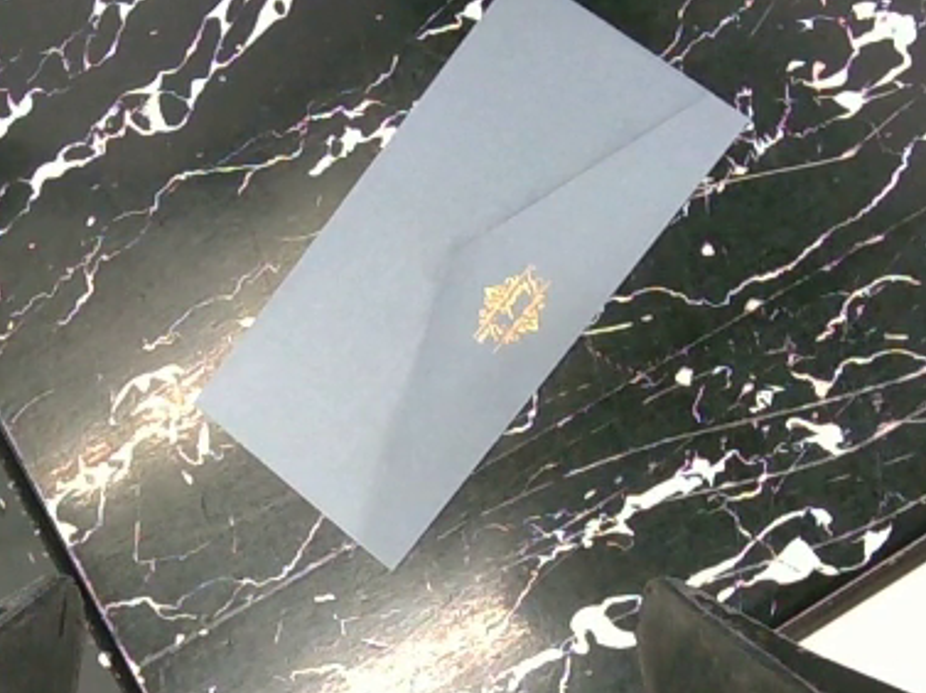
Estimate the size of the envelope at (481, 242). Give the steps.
True span ≈ 21.9 cm
Edge pixels: (296, 488), (634, 42)
Apparent span = √((634 - 296)² + (488 - 42)²) = 560 px
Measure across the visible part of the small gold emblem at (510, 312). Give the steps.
True span ≈ 2.9 cm
Edge pixels: (503, 344), (521, 273)
Apparent span = √((521 - 503)² + (344 - 273)²) = 73 px
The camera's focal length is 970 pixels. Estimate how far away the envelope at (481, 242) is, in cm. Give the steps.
Depth = focal length · true span / apparent span = 970 · 21.9 / 560 = 37.9 cm
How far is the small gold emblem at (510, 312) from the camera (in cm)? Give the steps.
Depth = focal length · true span / apparent span = 970 · 2.9 / 73 = 38.5 cm
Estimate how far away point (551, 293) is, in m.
0.37
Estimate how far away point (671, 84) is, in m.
0.37
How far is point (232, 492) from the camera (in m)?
0.40
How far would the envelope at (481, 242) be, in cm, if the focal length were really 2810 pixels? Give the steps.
Depth = focal length · true span / apparent span = 2810 · 21.9 / 560 = 109.9 cm
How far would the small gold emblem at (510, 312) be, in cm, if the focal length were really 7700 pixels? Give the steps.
Depth = focal length · true span / apparent span = 7700 · 2.9 / 73 = 305.9 cm
